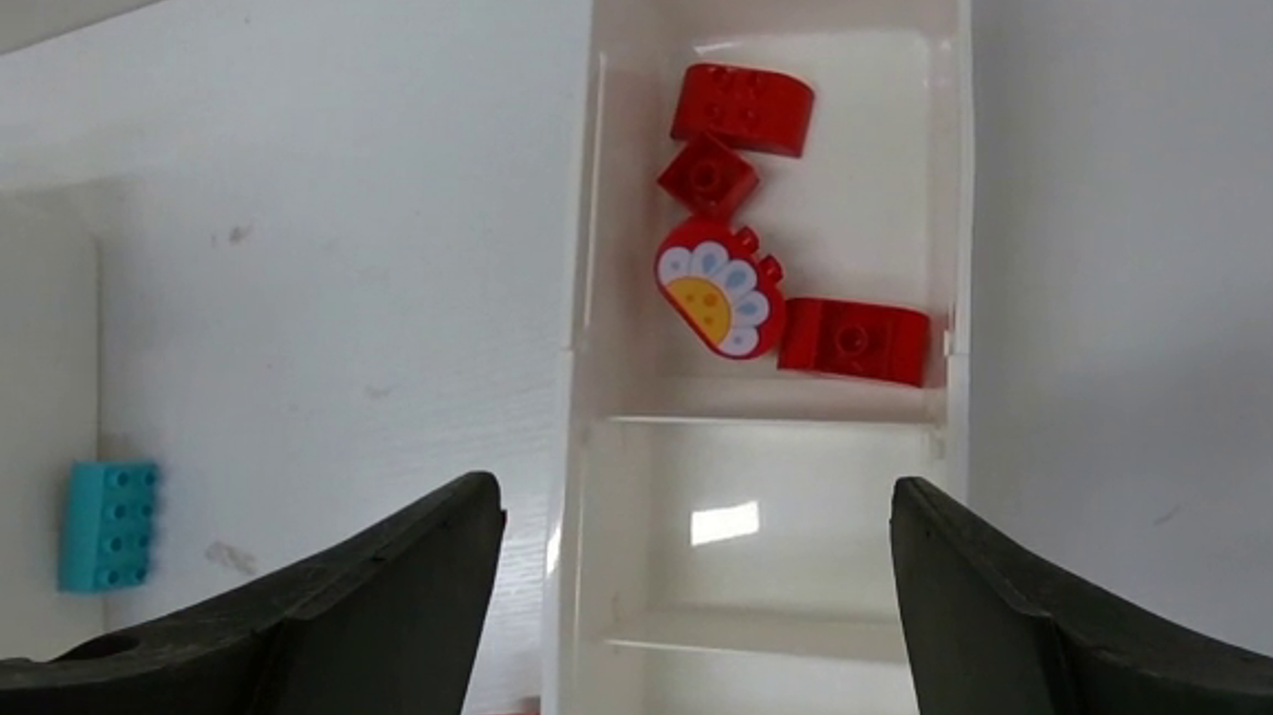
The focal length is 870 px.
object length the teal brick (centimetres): 6.3
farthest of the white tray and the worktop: worktop
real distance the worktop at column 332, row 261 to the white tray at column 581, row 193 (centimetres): 19.1
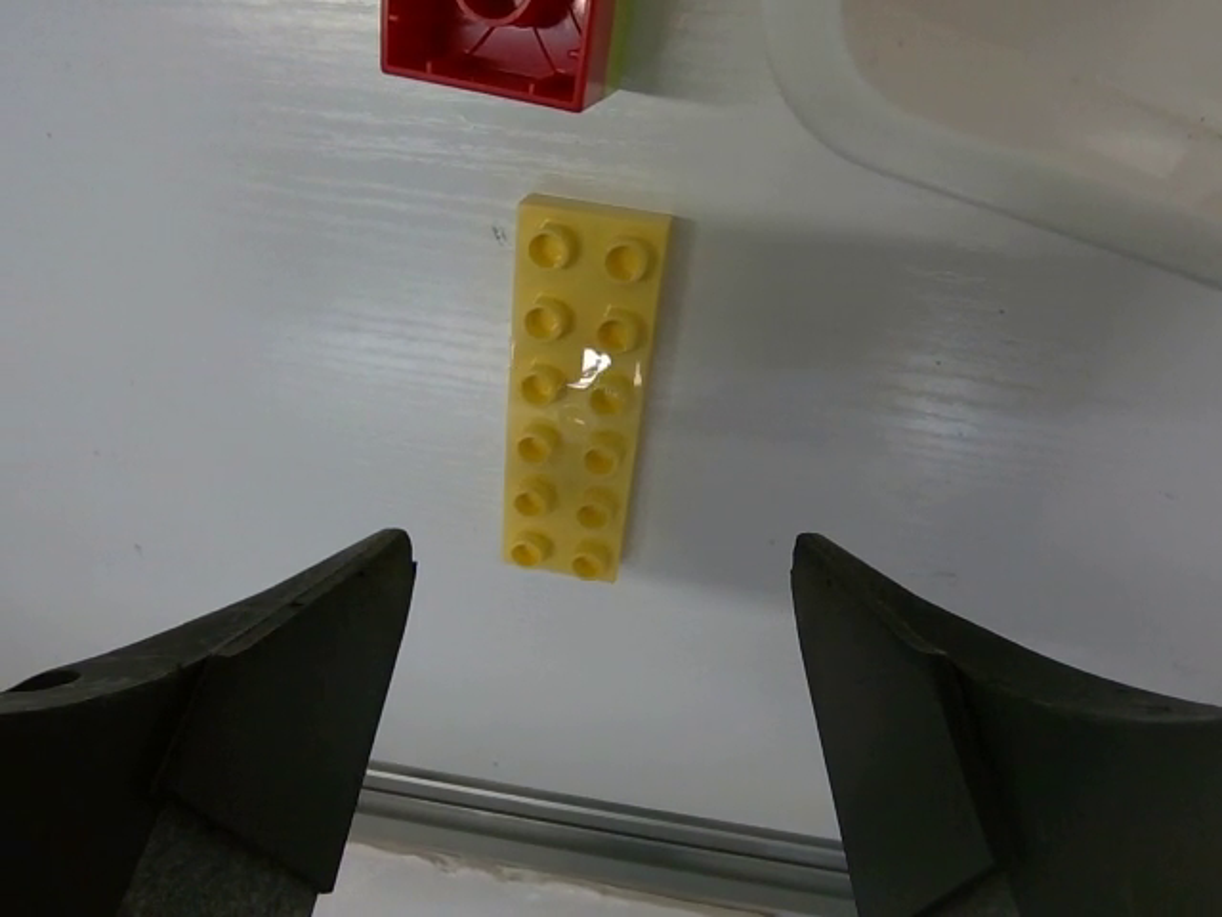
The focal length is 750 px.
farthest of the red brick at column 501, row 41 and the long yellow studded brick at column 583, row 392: long yellow studded brick
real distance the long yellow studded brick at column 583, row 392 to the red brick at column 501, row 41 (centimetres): 7.6
